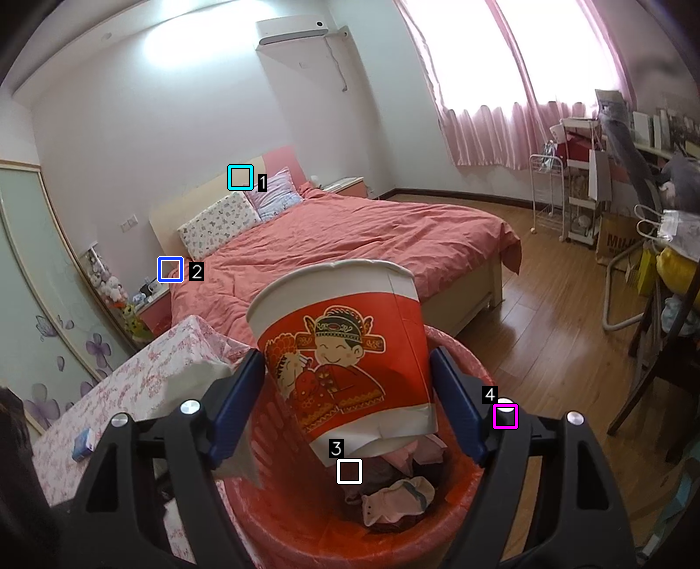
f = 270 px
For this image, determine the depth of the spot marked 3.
Maybe 0.37 m.
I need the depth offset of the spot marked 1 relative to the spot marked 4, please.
by 2.09 m
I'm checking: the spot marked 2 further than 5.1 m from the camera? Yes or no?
no
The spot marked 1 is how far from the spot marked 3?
approx 2.40 m
